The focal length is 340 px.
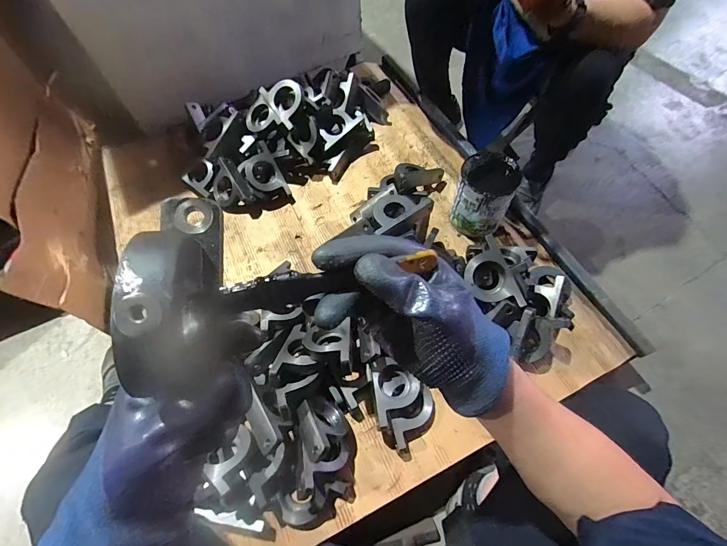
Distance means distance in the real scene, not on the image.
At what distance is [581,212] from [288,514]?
46.58 inches

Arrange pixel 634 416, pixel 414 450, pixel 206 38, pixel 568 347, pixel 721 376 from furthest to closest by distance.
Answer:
pixel 206 38 → pixel 721 376 → pixel 568 347 → pixel 414 450 → pixel 634 416

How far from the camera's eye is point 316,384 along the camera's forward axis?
2.105 ft

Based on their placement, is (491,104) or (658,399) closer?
(658,399)

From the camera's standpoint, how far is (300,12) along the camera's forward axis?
3.663 ft

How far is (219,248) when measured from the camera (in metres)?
0.245

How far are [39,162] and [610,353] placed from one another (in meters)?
1.363

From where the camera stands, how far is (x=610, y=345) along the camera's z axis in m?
0.731

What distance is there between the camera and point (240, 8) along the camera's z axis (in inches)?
40.07

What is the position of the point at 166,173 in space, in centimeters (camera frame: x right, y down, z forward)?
(-59.8, -30.2, 104.8)

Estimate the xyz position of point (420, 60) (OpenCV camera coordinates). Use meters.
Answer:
(0.164, -0.608, 0.984)

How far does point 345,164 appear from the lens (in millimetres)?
969

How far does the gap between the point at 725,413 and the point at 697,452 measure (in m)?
0.146

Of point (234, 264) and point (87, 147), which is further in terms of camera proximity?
point (87, 147)

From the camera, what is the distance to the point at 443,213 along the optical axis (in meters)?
0.888

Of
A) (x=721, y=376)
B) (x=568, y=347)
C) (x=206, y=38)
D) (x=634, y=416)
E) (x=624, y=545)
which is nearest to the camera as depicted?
(x=624, y=545)

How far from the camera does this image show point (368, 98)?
1052 millimetres

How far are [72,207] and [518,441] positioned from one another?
1095 millimetres

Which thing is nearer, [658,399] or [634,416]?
[634,416]

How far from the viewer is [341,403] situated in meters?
0.662

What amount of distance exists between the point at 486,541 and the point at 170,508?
1.120ft

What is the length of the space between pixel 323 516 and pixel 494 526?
310 millimetres

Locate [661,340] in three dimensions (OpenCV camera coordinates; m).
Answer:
(0.753, 0.169, 0.871)
